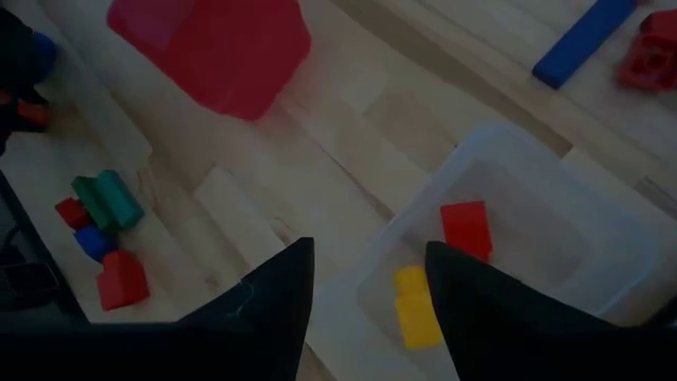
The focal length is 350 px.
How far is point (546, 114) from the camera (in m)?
0.28
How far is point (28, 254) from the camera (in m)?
0.42
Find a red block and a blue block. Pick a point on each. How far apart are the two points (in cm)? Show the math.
Red block: at (463, 216), depth ≈ 25.4 cm
Blue block: at (548, 72), depth ≈ 26.9 cm
Difference across the image ≈ 13.4 cm
Depth difference = 26.9 - 25.4 = 1.5 cm
Straight-line distance = √(difference across the image² + depth difference²) = √(13.4² + 1.5²) = 13.5 cm
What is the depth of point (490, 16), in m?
0.30
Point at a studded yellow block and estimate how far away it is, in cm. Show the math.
Position in the image: (421, 332)
Edges: (404, 269), (426, 348)
Size in pixels = √((426 - 404)² + (348 - 269)²) = 82 px
Physical size ≈ 5.9 cm
Distance from the camera = focal length · physical size / size in pixels = 350 · 5.9 / 82 = 25.2 cm
